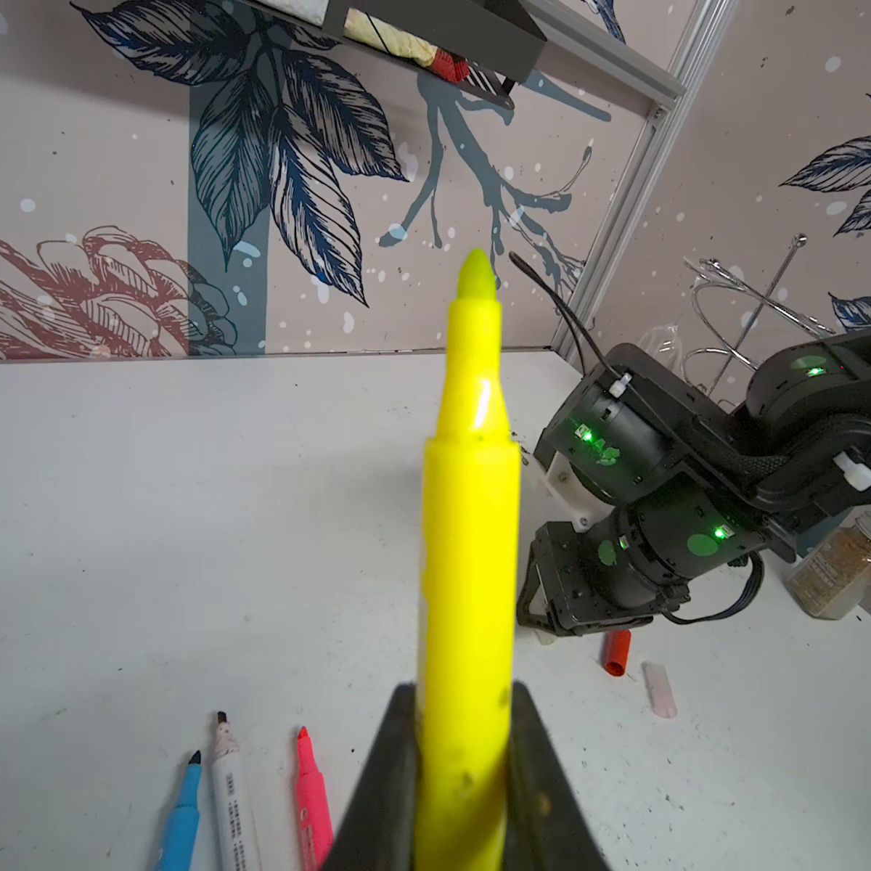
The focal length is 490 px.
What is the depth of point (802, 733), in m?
0.410
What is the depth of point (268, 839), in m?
0.248
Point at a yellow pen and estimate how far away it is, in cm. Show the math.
Position in the image: (472, 451)
Edges: (423, 559), (516, 562)
Size in the image = sqrt((516 - 423)**2 + (562 - 559)**2) = 93 px
Physical size ~ 1.3 cm
Depth = focal length * physical size / size in the image = 490 * 1.3 / 93 = 6.8 cm
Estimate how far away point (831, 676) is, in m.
0.473
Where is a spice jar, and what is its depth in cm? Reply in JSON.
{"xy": [849, 564], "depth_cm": 50.8}
